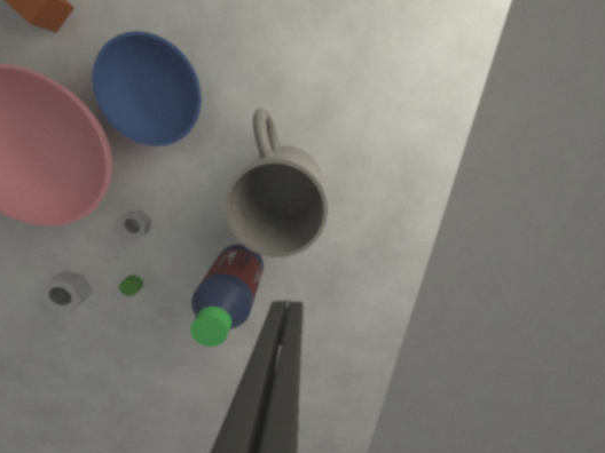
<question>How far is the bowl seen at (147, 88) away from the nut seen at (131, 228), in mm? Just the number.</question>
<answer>148</answer>
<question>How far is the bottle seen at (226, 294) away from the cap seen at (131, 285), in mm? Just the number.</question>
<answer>158</answer>
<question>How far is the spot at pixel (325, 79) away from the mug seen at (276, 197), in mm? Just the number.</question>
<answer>128</answer>
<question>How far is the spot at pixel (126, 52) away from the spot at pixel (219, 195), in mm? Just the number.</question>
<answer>150</answer>
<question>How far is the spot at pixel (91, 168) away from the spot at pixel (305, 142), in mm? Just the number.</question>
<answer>223</answer>
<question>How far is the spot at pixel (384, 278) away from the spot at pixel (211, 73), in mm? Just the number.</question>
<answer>291</answer>
